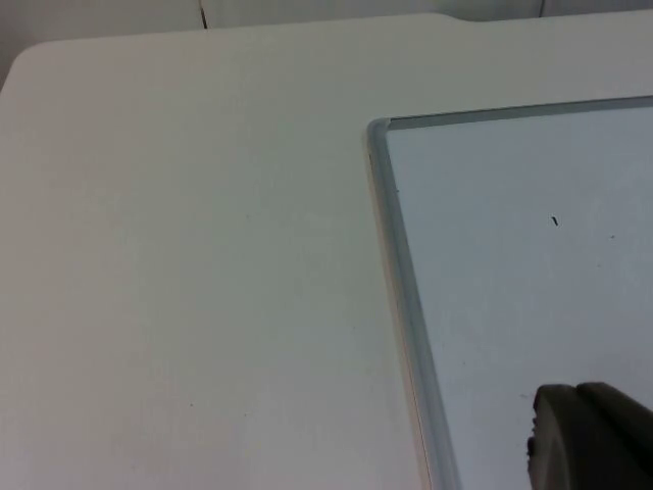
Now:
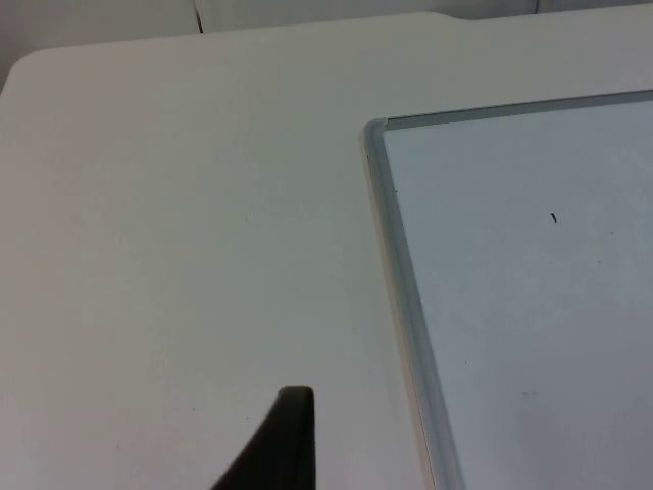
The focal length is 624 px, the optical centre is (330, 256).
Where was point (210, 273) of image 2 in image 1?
[210, 269]
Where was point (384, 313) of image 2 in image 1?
[383, 313]
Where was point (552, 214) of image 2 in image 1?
[553, 218]
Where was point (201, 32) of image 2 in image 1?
[205, 28]
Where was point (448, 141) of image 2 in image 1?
[450, 142]
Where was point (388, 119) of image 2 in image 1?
[391, 120]
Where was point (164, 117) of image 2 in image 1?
[167, 113]
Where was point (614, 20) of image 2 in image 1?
[619, 25]
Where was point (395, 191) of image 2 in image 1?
[397, 191]
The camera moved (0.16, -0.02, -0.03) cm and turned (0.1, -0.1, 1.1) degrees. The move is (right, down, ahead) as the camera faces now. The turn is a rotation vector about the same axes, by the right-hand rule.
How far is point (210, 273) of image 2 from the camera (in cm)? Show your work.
In image 1: (210, 269)
Lens distortion: small
Without the rotation = (210, 269) rotated by (-0.1, 0.1, -1.1) degrees = (211, 272)
Disparity in x = 211 - 210 = 1 px, too small to triangulate
Depth by eye: about 49.3 cm
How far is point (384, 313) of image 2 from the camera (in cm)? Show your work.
In image 1: (383, 313)
Lens distortion: small
Without the rotation = (383, 313) rotated by (-0.1, 0.1, -1.1) degrees = (385, 313)
Disparity in x = 385 - 384 = 1 px, too small to triangulate
Depth by eye: about 46.1 cm
